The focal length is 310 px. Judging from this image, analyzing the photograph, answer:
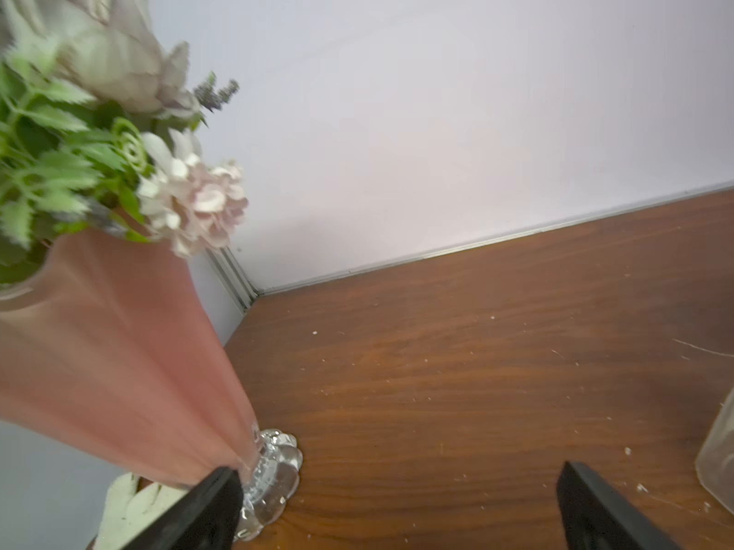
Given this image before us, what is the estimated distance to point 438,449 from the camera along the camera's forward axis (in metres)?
0.238

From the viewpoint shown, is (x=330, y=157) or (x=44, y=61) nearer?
(x=44, y=61)

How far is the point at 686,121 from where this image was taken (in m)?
0.388

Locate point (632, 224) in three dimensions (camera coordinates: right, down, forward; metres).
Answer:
(0.355, -0.063, 0.398)

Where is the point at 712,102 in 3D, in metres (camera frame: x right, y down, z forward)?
(0.429, -0.200, 0.376)

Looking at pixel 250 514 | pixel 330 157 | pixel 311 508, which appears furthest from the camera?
pixel 330 157

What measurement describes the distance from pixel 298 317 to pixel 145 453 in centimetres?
28.9

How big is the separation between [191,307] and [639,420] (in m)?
0.312

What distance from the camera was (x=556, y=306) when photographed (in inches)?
12.71

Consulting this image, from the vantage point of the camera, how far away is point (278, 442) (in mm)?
274

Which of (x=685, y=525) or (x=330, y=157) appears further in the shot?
(x=330, y=157)

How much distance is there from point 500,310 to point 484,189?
0.667ft

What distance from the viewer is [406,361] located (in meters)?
0.326

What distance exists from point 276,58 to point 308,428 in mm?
429

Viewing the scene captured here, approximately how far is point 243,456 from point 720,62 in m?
0.637

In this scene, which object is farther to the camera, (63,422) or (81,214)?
(63,422)

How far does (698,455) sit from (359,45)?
1.620 feet

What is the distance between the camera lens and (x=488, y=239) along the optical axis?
1.580 ft

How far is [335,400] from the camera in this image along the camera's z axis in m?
0.314

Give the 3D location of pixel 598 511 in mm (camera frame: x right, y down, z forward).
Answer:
(52, 50, 63)

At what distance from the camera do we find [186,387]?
185 millimetres

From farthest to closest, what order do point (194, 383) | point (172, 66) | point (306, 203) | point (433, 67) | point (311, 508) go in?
point (306, 203), point (433, 67), point (311, 508), point (194, 383), point (172, 66)

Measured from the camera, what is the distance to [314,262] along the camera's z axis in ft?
1.902
